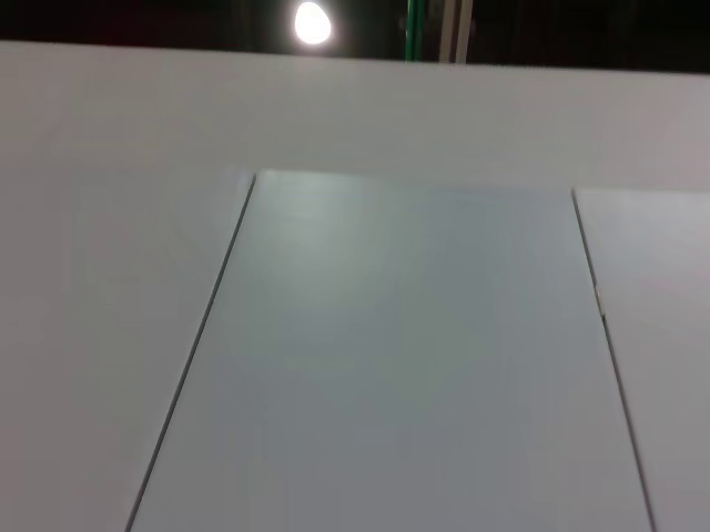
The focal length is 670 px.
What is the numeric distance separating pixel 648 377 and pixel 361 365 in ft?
0.698

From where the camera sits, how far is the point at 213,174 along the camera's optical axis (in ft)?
2.226

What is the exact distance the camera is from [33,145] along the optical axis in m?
0.713

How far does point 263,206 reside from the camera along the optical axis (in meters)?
0.643

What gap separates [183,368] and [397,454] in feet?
0.570

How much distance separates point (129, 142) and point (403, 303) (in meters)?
0.363

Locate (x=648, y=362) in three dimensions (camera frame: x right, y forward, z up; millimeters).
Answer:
(215, 510, -72)

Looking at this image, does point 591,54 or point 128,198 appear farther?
point 591,54

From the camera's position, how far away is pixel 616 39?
2.133m

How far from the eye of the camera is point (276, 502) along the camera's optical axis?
1.415 ft

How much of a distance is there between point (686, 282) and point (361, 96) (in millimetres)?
404

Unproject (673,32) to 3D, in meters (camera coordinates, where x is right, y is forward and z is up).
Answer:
(0.991, 2.158, 0.750)

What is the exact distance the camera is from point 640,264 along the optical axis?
58.5 centimetres

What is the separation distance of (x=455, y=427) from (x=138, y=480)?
0.215 metres

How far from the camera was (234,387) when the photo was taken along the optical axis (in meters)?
0.494

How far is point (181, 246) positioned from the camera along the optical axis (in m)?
0.602

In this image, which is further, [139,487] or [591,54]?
[591,54]

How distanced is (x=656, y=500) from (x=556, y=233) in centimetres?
25.6

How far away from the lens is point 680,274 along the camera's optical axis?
0.578 metres

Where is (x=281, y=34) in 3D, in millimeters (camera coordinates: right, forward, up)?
(-276, 2296, 793)

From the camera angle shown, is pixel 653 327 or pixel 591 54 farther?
pixel 591 54

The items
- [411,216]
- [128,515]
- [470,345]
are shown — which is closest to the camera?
[128,515]

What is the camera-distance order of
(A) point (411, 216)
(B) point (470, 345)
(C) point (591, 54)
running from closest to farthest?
(B) point (470, 345)
(A) point (411, 216)
(C) point (591, 54)
